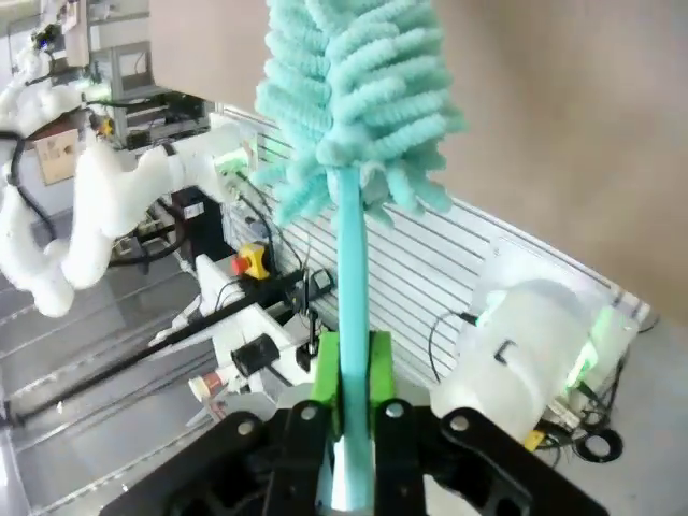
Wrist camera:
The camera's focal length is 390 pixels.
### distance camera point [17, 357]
About 2.79 m

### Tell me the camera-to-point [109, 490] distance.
About 2.10 m

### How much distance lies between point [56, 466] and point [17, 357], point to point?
About 1.39 m

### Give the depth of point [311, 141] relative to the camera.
About 0.13 m

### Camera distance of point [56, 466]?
About 2.10 m

